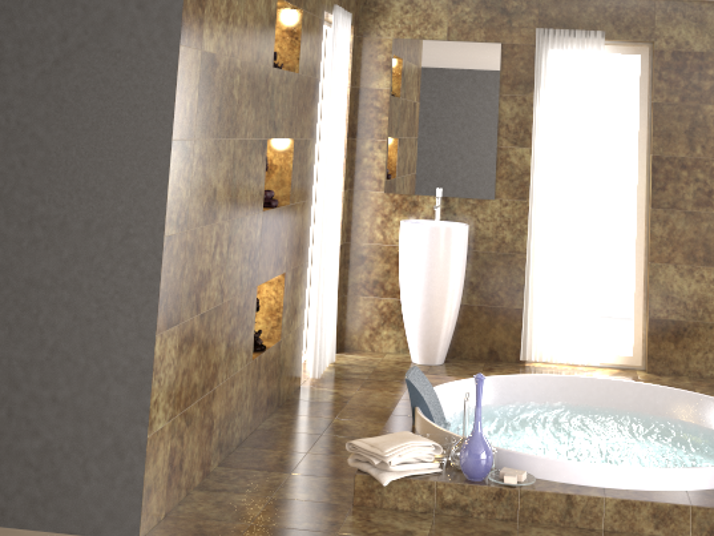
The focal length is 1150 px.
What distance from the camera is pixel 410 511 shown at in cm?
501

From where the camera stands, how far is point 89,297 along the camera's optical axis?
451 centimetres

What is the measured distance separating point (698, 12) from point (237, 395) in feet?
13.6

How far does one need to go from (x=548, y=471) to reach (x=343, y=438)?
4.28 feet

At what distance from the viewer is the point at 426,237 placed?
767cm

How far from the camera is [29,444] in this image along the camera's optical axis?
4.60m

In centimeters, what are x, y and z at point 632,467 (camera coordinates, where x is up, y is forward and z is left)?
(-78, 498, -112)

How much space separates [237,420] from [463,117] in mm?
3071

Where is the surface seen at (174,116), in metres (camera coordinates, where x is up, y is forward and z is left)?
(0.56, 4.39, 0.69)

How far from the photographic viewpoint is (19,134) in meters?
4.50

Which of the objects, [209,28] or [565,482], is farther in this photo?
[565,482]

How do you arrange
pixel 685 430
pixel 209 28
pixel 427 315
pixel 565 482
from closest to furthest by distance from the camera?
pixel 209 28 → pixel 565 482 → pixel 685 430 → pixel 427 315

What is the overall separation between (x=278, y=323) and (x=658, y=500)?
238 cm

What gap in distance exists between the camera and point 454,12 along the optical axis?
312 inches

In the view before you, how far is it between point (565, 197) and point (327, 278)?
1.75 metres

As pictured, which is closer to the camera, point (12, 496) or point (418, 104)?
point (12, 496)

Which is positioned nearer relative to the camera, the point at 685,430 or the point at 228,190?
the point at 228,190

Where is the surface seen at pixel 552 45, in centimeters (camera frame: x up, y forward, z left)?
(149, 779, -134)

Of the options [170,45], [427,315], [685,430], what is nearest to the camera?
[170,45]

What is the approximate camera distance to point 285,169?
641 centimetres

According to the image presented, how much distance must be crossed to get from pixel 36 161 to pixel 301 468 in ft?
6.22

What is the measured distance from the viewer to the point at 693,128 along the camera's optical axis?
304 inches

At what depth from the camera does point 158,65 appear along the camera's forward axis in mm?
4371
